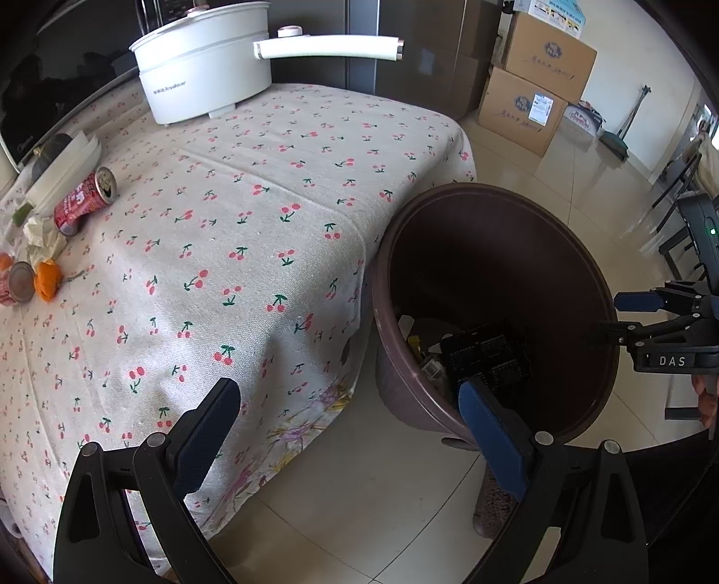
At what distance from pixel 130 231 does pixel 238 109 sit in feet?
0.856

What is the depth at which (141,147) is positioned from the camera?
0.943 feet

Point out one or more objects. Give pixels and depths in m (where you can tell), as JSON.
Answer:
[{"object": "can", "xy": [86, 199]}, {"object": "black tray", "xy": [488, 358], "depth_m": 0.355}, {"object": "bin", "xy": [383, 288], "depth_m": 0.183}]

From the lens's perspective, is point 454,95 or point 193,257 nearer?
point 193,257

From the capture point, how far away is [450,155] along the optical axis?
27.6 cm

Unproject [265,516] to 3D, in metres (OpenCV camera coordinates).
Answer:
(-0.141, 0.350, 0.336)

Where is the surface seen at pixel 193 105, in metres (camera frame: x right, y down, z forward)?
(-0.235, -0.294, 0.282)

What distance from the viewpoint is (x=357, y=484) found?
373 millimetres

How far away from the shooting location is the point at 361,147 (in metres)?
0.236

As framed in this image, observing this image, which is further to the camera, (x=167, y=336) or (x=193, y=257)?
(x=193, y=257)

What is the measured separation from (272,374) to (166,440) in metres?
0.100

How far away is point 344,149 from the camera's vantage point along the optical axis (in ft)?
0.769

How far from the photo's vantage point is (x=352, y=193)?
0.197m

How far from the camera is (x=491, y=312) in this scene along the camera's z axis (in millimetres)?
372

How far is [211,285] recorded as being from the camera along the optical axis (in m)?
0.158

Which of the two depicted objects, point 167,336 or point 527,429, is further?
point 167,336

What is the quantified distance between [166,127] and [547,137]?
4.191ft

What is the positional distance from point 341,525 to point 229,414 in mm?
399
